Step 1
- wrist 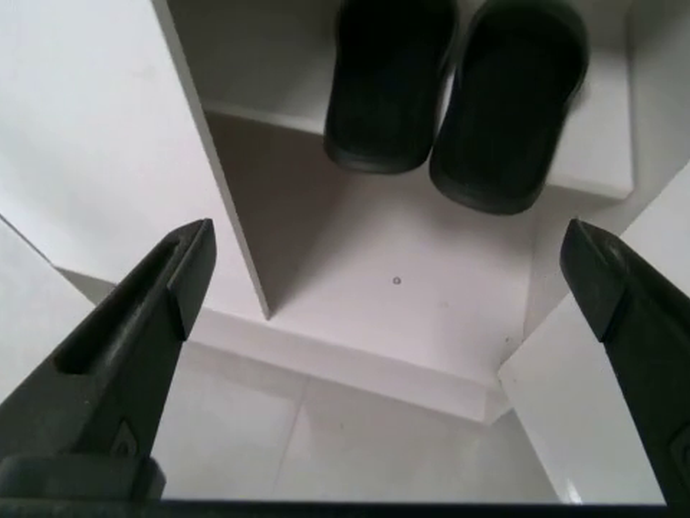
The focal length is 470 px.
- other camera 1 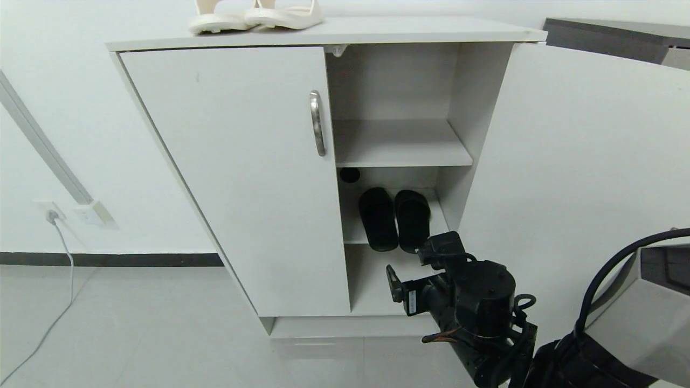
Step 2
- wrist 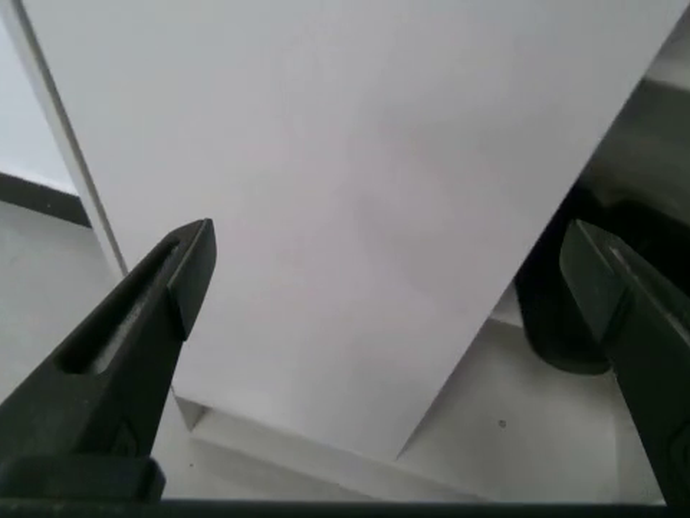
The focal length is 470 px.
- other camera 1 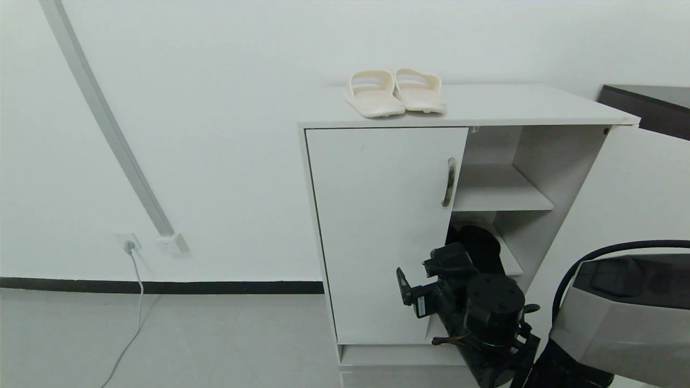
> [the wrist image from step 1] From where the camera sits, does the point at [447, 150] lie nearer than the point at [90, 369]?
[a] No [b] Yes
a
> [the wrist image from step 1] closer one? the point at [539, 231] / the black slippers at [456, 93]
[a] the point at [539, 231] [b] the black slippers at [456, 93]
b
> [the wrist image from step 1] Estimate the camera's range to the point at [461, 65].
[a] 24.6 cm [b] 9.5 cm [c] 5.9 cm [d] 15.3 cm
a
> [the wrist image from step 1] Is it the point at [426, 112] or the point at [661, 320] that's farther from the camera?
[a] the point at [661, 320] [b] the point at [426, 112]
b
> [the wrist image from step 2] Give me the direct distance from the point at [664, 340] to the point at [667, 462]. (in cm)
2.2 cm.
